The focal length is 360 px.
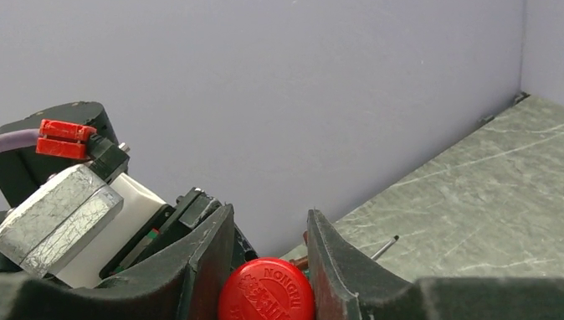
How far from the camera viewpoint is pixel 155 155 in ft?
1.879

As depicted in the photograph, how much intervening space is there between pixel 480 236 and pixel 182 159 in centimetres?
51.0

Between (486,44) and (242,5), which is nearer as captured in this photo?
(242,5)

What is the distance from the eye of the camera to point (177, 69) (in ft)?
1.737

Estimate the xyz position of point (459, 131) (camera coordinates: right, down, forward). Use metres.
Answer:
(0.389, -0.061, 0.790)

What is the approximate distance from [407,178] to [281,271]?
69.2 cm

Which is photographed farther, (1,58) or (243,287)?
(1,58)

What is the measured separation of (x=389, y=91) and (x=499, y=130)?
0.873ft

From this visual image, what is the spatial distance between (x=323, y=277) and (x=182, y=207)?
0.125 metres

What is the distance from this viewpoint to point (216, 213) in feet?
0.442

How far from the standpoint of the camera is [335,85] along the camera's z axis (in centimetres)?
63.0

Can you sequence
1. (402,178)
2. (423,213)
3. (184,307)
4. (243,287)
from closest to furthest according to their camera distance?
(184,307) → (243,287) → (423,213) → (402,178)

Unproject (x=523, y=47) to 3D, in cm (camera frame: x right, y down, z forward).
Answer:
(49.8, -23.2, 74.4)

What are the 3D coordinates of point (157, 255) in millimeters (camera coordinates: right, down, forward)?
(-32, 25, 94)

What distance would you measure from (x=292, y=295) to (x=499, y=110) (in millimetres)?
864

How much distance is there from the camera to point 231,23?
1.731 feet

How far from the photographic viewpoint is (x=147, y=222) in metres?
0.188

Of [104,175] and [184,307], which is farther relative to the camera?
[104,175]

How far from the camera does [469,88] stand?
74.6 cm

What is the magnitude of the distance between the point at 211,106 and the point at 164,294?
0.522 m

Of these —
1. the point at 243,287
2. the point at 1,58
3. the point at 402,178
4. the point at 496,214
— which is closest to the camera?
the point at 243,287

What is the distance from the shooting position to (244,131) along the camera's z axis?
0.609 metres

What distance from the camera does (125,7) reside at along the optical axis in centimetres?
47.5
